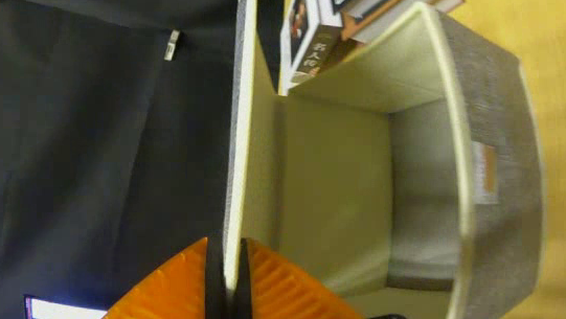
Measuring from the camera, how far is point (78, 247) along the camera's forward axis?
38.30 inches

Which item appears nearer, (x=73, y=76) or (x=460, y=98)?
(x=460, y=98)

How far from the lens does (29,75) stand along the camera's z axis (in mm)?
879

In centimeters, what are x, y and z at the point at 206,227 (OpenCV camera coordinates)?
(-25.1, 27.4, 113.9)

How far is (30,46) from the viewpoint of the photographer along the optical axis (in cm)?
86.6

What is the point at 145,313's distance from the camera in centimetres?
8.8

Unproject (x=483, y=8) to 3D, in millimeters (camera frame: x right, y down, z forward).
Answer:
(254, -189, 326)

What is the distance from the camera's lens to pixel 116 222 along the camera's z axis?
3.363 feet

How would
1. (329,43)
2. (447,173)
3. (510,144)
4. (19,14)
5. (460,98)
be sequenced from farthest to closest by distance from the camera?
(19,14) → (329,43) → (447,173) → (510,144) → (460,98)

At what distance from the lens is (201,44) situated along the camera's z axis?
1.11 m

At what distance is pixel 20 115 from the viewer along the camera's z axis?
87.6 cm

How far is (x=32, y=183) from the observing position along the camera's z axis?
90.6 cm

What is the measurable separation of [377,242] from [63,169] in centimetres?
98.9

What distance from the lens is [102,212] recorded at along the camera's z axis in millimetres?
1006

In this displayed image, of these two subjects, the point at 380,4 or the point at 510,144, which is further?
the point at 380,4

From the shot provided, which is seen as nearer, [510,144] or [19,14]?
[510,144]

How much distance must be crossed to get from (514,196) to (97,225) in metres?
1.12

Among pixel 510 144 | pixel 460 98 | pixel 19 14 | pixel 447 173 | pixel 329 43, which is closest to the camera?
pixel 460 98

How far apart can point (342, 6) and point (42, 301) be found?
116.5cm

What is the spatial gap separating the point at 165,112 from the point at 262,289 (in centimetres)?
107.6

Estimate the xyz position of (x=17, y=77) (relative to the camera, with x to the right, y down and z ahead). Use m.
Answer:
(-0.876, -0.274, 0.858)

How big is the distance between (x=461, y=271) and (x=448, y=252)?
190 mm

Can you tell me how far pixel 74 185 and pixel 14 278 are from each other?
19.50 inches
